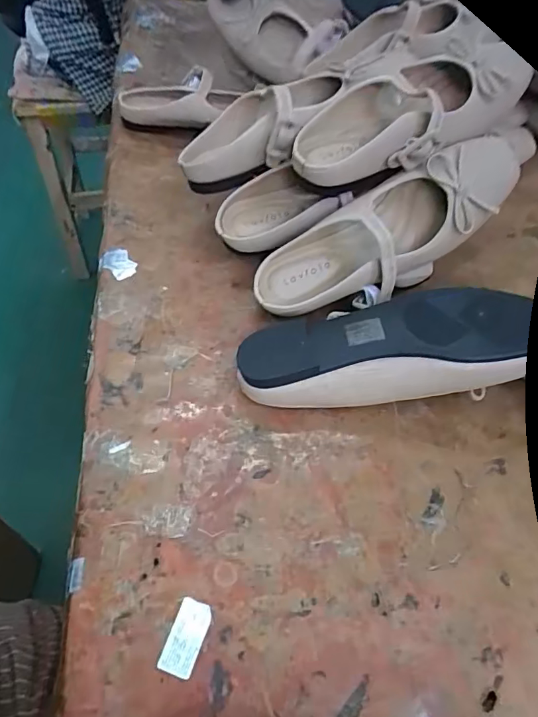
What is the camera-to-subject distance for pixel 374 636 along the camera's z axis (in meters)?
0.300

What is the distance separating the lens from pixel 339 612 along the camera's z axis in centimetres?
30.7

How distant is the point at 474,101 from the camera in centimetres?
42.1

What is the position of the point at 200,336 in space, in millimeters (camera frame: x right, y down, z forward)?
(-61, -19, 432)

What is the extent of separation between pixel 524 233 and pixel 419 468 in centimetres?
31.8

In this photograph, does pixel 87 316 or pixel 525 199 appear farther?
pixel 87 316

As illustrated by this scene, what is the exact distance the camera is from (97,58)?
95.6 centimetres

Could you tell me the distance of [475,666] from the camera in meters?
0.291

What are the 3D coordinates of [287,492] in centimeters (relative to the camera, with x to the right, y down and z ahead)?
(1.4, 9.7, 35.3)

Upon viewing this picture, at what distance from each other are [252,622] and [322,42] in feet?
1.965

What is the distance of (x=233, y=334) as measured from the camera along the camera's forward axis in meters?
0.435

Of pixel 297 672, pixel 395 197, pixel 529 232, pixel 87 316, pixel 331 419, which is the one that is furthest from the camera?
pixel 87 316

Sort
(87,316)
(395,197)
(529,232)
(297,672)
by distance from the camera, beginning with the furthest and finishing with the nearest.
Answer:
(87,316), (529,232), (395,197), (297,672)

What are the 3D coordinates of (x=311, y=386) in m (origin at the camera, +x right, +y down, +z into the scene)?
(0.032, 0.021, 0.369)

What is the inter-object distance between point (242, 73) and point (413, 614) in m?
0.660

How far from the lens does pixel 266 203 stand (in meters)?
0.471

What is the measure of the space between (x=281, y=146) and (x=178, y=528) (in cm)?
32.8

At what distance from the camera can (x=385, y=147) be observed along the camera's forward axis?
0.401 metres

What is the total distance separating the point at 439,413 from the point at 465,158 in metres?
0.214

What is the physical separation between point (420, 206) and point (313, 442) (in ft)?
0.759

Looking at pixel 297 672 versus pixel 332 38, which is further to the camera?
pixel 332 38

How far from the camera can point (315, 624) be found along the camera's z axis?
0.994 ft
